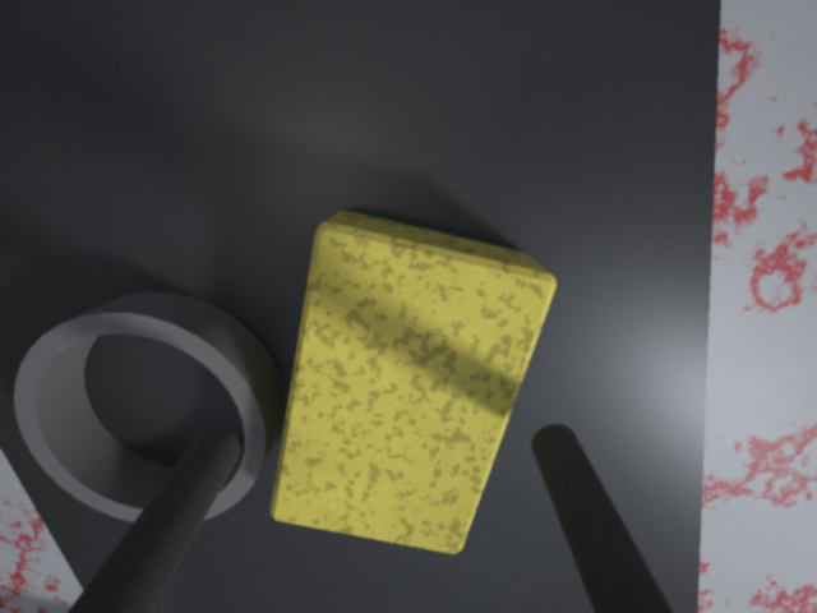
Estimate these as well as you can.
| alignment offset from the gripper axis to the sponge | right by 0.5 cm, up by 1.5 cm |
| left or right from the fingertips to pixel [204, 69] | left |
| planar TCP move to the roll of tape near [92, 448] | left by 12.4 cm, down by 3.5 cm |
| TCP approach distance pixel [204, 69] | 5.4 cm |
